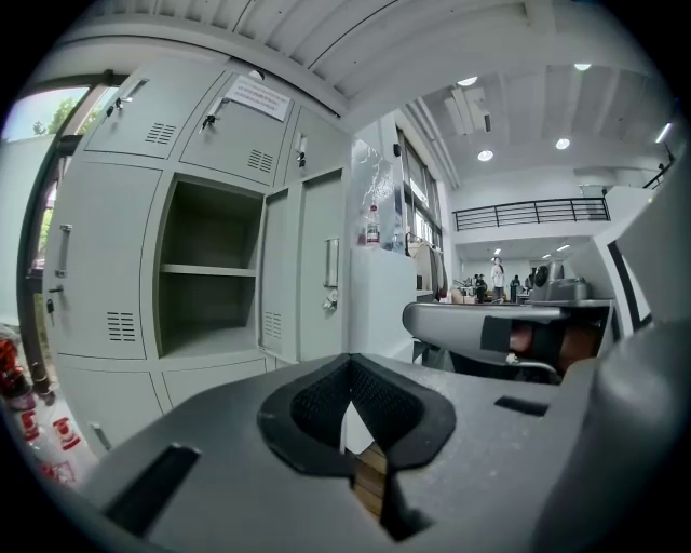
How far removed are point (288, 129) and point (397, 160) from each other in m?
2.28

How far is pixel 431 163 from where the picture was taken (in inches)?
170.71

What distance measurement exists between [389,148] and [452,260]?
14.238 ft

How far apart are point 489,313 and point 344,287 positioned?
226 millimetres

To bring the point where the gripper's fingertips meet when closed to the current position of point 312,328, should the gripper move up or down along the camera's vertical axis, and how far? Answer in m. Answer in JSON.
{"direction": "down", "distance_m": 0.054}

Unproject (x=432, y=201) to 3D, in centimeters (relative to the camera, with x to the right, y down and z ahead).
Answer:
(281.9, -243.3, 472.8)

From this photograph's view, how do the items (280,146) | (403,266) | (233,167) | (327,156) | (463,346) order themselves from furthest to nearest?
(403,266) → (327,156) → (280,146) → (233,167) → (463,346)

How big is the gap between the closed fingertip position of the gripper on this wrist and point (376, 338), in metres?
0.60

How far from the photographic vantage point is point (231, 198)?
393 mm

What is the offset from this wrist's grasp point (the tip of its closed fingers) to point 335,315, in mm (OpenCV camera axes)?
(-28, 19, 177)

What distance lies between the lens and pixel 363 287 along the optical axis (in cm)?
64.7

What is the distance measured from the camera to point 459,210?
5397mm

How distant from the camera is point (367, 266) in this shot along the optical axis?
64.5 centimetres

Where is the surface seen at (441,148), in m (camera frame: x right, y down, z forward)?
(2.967, -3.990, 3.925)

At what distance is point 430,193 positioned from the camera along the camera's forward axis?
4.62 m

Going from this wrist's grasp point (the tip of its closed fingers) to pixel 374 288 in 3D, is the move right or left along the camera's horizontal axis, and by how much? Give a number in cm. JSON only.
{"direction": "right", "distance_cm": 10.3}

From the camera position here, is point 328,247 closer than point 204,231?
Yes

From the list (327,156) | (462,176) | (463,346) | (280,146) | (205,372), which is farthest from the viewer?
(462,176)

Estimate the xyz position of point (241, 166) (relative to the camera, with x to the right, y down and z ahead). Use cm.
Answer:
(-28.2, -29.2, 34.6)

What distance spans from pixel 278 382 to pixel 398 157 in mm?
2910

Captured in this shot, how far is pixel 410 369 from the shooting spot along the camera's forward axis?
0.267 ft

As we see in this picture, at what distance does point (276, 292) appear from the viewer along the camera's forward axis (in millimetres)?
371

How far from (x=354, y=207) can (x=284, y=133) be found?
0.40 meters

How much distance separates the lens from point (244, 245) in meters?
0.66

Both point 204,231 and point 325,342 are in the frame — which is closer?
point 325,342

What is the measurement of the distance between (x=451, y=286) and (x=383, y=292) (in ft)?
16.71

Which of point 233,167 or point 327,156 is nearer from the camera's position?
point 233,167
